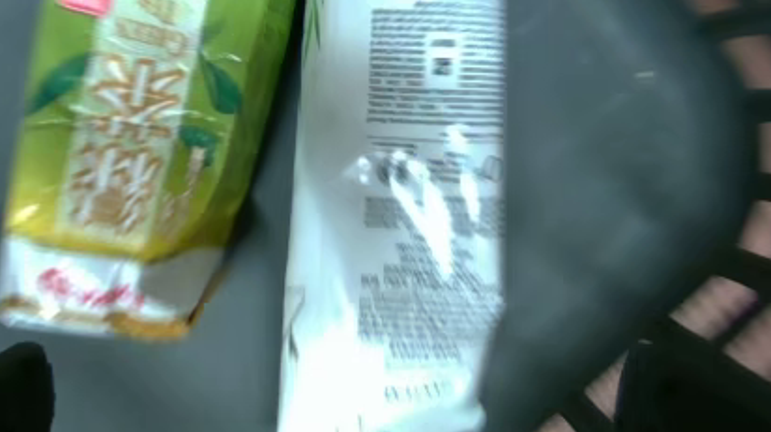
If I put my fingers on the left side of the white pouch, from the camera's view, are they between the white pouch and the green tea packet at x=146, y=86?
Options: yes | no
yes
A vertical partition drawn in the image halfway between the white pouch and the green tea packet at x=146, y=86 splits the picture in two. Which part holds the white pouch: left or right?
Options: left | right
right
